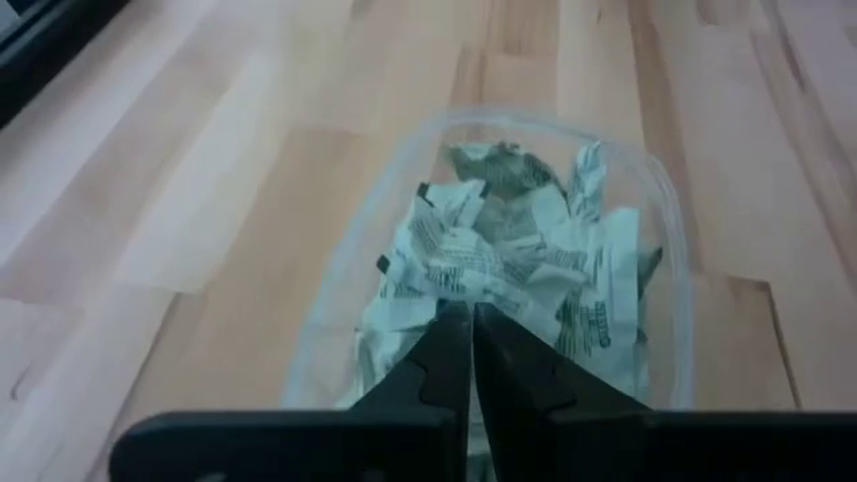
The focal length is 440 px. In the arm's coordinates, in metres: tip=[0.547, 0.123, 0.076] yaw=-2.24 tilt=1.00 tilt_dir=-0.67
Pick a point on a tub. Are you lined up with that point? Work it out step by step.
Tub: at (670, 269)
Spot straight below the gripper: (461, 389)
Offset right in the picture: about 0.087 m
Offset up in the picture: about 0.047 m
Picture right, in the arm's axes = (cos(yaw), sin(yaw)) = (cos(-2.24), sin(-2.24)) = (-0.620, -0.784)
Picture up, in the arm's axes = (-sin(yaw), cos(yaw)) = (0.784, -0.620)
Move = offset right * picture right + offset up * picture up = 0.087 * (-0.620, -0.784) + 0.047 * (0.784, -0.620) = (-0.017, -0.097) m
Goal = tip + move = (0.547, 0.123) + (-0.017, -0.097) = (0.530, 0.026) m
Length of the move = sqrt((-0.017)^2 + (-0.097)^2) = 0.098 m
Lined up (within 0.02 m)? 0.098 >= 0.02, so no
